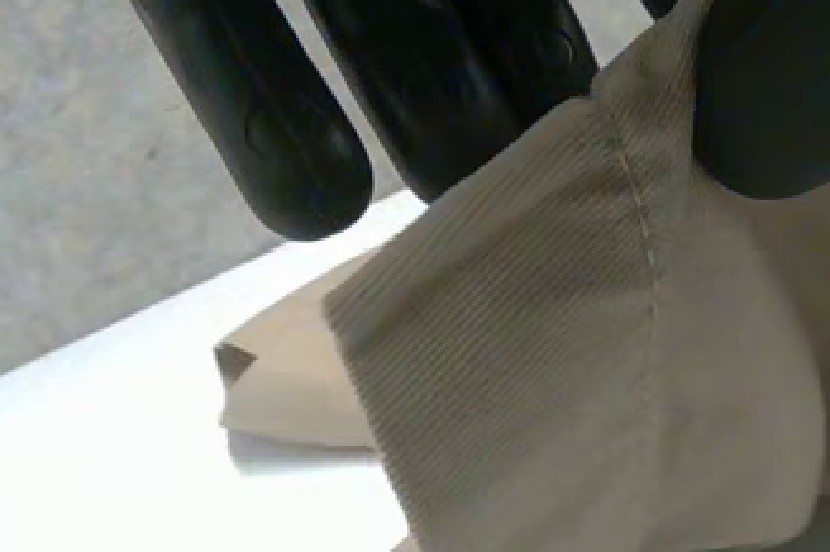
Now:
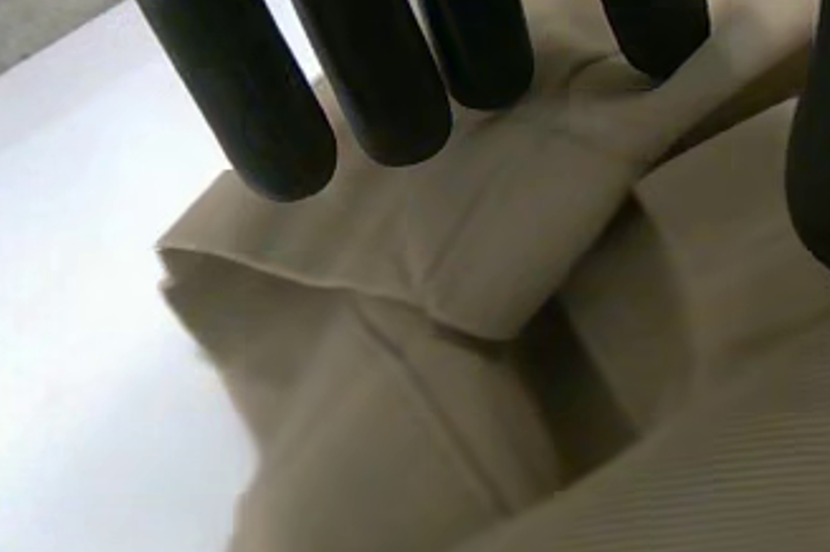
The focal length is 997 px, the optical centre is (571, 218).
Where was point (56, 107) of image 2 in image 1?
[203, 338]
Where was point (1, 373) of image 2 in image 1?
[140, 535]
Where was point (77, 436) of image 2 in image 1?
out of view
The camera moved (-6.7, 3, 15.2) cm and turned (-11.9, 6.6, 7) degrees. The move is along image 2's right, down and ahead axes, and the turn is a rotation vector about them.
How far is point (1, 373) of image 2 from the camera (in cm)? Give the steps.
In image 1: (140, 535)
Lens distortion: small
With the camera's turn undone = (140, 535) rotated by (11.9, -6.6, -7) degrees = (52, 386)
Disparity in x = 52 - 1 = 51 px
Pixels from centre = 52 - 571 = -519 px
Depth = (focal length * move right - pixels from centre * move ahead) / disparity = (997 * (-6.7) - (-519) * 15.2) / 51 = (-6679.9 - (-7888.8)) / 51 = 1208.9 / 51 = 23.7 cm
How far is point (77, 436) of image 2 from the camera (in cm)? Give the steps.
In image 1: out of view, so can't triangulate
Depth by eye ~ 20.6 cm
